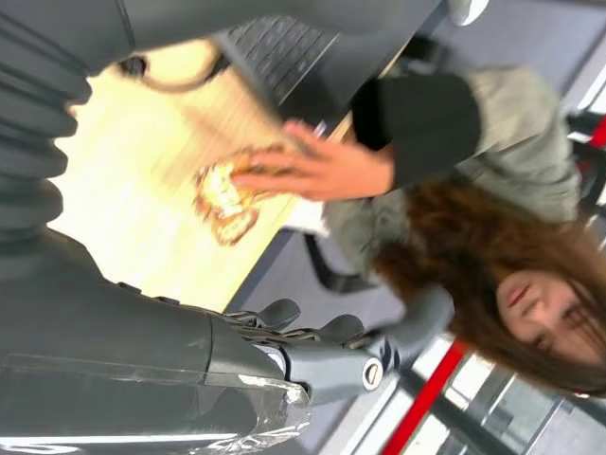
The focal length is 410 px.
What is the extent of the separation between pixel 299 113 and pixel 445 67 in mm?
404

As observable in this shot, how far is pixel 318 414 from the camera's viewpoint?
2655mm

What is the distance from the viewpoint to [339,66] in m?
0.528

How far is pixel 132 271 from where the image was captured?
482mm

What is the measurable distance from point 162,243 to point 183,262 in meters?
0.043

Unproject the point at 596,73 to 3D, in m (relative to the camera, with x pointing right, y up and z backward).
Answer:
(2.015, 1.062, -2.628)

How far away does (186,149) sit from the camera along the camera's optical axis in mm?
459

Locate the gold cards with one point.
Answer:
(228, 198)

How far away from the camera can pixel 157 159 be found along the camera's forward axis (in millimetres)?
444

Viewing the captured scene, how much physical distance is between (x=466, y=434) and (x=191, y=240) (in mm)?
2791

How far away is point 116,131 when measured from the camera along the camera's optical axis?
40.5cm

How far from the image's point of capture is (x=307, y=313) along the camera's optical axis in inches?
76.53

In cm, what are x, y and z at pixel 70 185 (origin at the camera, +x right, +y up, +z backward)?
(-21.6, 3.9, -40.0)

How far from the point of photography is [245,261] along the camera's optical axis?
0.590 m

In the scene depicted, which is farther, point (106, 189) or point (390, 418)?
point (390, 418)

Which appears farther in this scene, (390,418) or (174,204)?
(390,418)

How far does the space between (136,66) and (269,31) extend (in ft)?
0.483
